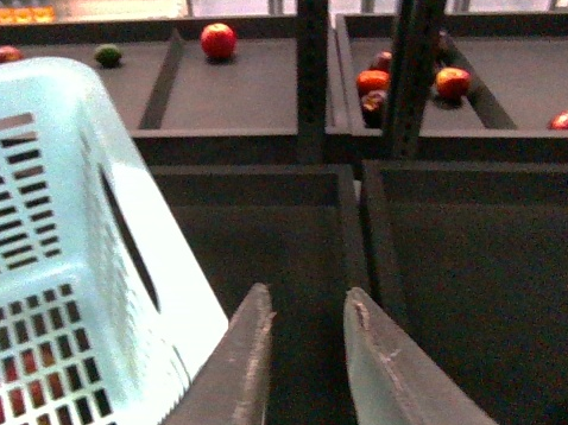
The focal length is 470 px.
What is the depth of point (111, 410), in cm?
35.1
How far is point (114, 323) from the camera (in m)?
0.362
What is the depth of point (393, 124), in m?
0.767
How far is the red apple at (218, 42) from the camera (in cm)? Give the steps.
Physical size ≈ 9.7 cm
Edges: (218, 23), (218, 59)
Size in the image = 59 - 23 = 36 px
Distance from the camera = focal length · physical size / size in the image = 470 · 9.7 / 36 = 126.6 cm
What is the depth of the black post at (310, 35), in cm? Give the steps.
Physical size ≈ 4.4 cm
Edges: (297, 35), (327, 35)
Size in the image = 327 - 297 = 30 px
Distance from the camera = focal length · physical size / size in the image = 470 · 4.4 / 30 = 68.9 cm
